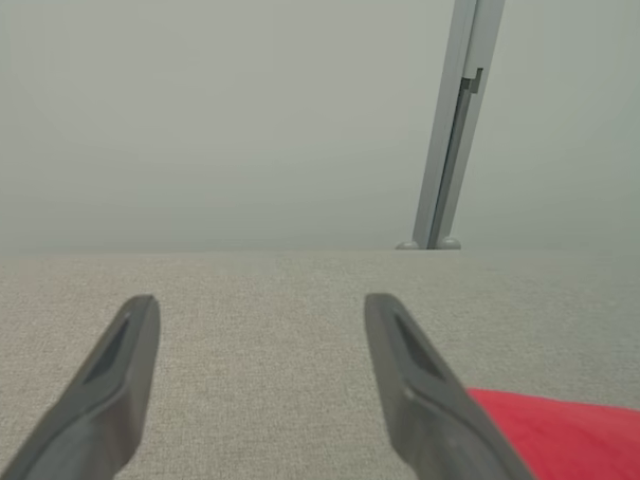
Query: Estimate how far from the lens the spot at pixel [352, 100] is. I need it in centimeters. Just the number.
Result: 75.7
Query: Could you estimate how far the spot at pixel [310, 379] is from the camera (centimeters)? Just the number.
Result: 32.8
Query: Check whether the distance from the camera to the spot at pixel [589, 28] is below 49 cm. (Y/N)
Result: N
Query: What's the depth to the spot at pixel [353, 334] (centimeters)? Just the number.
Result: 37.6
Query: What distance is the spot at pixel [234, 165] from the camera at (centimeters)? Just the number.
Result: 76.7
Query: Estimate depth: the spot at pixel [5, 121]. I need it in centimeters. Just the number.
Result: 68.4
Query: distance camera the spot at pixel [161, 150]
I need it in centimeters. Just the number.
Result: 73.9
